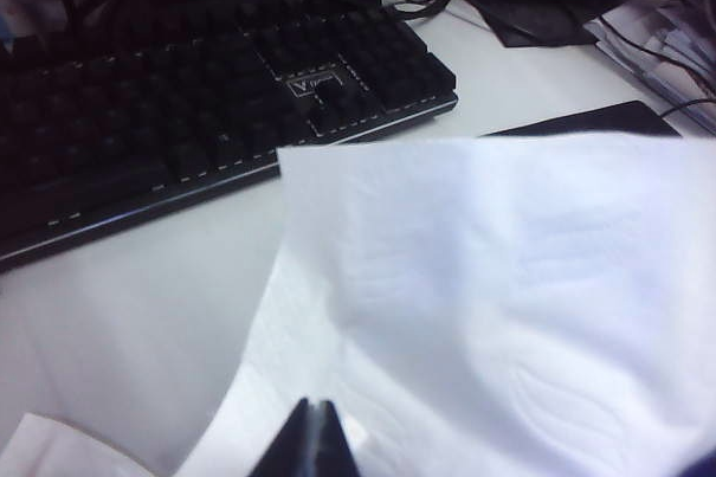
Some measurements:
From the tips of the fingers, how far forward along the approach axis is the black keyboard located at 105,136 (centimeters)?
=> 21.6 cm
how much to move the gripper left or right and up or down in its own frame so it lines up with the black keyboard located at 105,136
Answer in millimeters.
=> 140 mm left and 40 mm down
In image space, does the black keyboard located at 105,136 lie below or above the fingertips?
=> above
